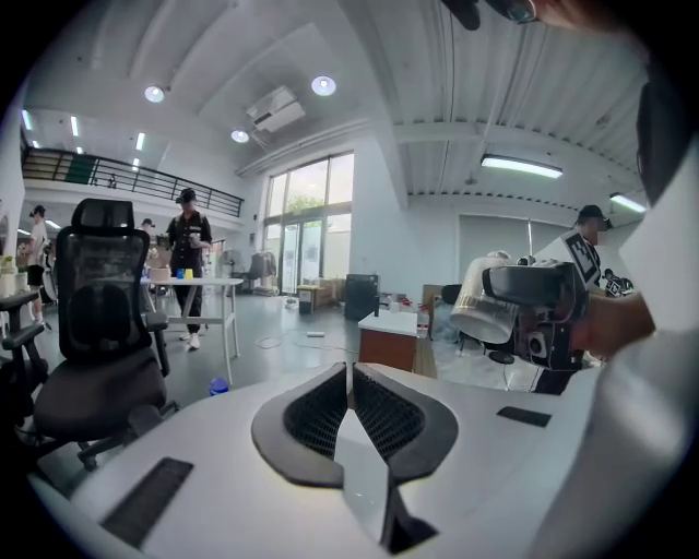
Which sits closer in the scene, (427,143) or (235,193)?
(427,143)

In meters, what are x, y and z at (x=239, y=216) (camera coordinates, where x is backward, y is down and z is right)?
(-5.447, -2.481, -4.146)

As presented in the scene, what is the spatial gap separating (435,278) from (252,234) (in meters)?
5.742

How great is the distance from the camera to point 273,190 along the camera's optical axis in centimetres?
531.9

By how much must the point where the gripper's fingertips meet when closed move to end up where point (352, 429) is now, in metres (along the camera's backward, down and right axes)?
(-0.611, 0.764, 0.018)

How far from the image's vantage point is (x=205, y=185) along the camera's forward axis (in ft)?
13.063

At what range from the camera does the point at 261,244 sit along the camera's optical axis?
5277mm

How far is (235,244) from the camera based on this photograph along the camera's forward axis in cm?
554.9

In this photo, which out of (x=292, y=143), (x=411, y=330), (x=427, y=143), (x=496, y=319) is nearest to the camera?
(x=496, y=319)

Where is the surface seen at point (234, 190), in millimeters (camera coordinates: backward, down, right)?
(-4992, -3396, -4235)

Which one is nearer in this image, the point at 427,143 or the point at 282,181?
the point at 427,143

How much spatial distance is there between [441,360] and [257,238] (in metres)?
5.976

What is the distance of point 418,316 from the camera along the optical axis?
106.10 inches

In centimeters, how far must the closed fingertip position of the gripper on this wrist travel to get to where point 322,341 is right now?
200.1

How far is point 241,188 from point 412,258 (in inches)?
259.28

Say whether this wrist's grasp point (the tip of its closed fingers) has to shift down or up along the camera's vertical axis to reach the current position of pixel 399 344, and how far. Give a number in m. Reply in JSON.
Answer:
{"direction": "down", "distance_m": 0.382}

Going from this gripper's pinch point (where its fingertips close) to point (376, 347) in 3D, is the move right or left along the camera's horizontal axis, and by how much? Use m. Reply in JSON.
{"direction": "right", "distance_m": 0.197}

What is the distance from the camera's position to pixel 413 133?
1.403m

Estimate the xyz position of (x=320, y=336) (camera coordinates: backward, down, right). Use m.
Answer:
(-2.099, 0.741, -0.357)

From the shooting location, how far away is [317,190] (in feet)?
14.974

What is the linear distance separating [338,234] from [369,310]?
2.354m

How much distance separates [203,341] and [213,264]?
17.168ft

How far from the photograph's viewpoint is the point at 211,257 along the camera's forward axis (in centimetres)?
560.8

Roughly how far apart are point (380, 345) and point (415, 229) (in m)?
2.949

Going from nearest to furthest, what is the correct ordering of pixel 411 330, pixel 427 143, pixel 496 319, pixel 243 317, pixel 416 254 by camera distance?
pixel 496 319, pixel 411 330, pixel 427 143, pixel 243 317, pixel 416 254

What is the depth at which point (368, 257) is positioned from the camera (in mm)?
3677

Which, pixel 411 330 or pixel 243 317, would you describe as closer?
pixel 411 330
